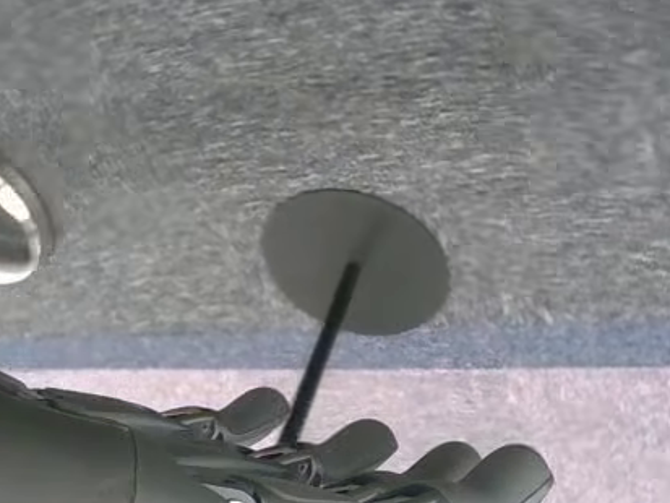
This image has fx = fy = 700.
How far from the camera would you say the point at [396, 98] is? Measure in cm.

92.5 cm

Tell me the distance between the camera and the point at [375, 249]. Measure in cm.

108.9 cm

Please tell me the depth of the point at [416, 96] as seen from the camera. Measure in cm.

91.4 cm

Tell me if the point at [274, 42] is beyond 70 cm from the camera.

Yes

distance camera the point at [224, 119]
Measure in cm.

103.4 cm

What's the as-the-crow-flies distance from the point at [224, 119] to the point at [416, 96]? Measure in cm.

29.2 cm

